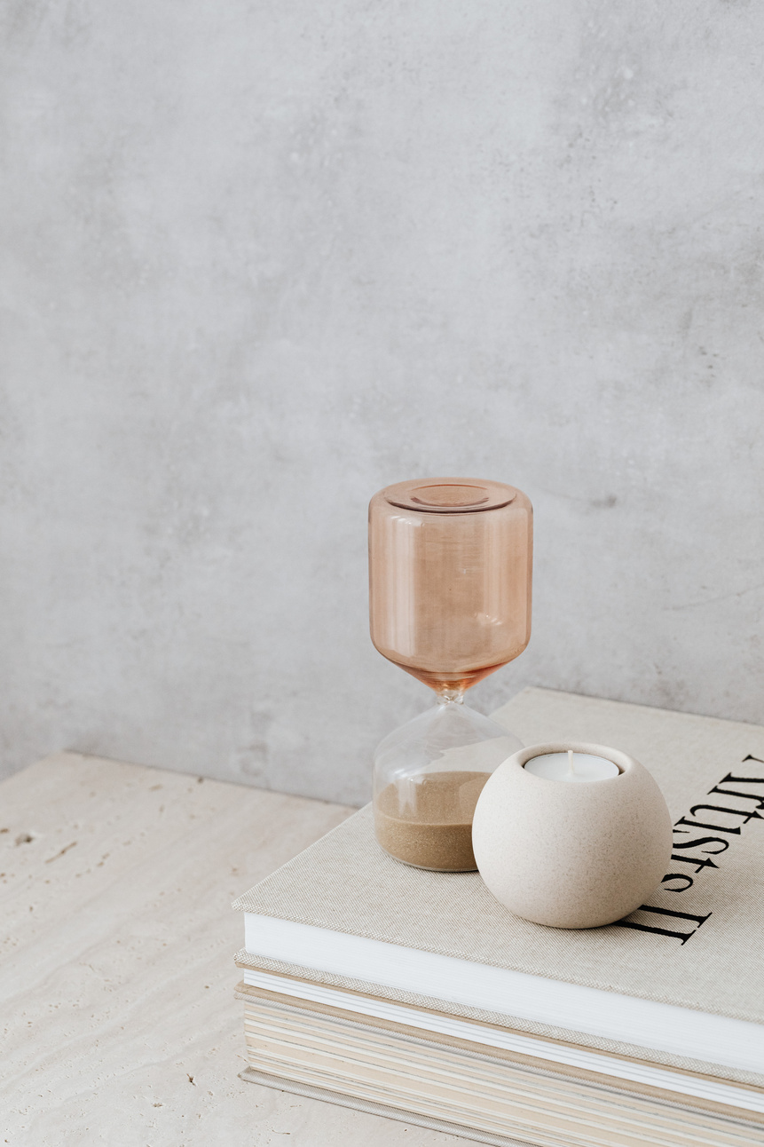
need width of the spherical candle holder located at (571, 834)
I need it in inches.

It measures about 3.0 inches.

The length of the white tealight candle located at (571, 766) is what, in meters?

Best guess, 0.037 meters.

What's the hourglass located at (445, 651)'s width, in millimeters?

My estimate is 60 millimeters.

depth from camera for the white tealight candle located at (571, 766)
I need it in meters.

It's roughly 0.734 meters from the lens.

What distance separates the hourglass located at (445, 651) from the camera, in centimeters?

Roughly 77.1 centimeters.

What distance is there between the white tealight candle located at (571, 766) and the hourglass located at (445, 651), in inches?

~3.0 inches

